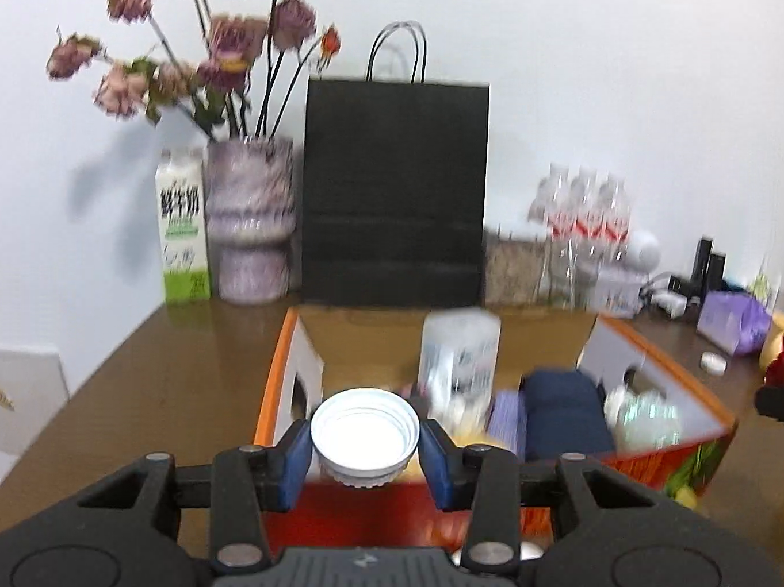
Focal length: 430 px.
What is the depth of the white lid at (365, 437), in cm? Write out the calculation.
Real size ≈ 3.5 cm
Edges: (365, 387), (365, 487)
Size in pixels = 487 - 387 = 100 px
Depth = focal length × real size / size in pixels = 430 × 3.5 / 100 = 15.1 cm
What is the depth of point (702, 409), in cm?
26.0
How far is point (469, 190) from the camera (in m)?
0.576
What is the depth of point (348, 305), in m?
0.630
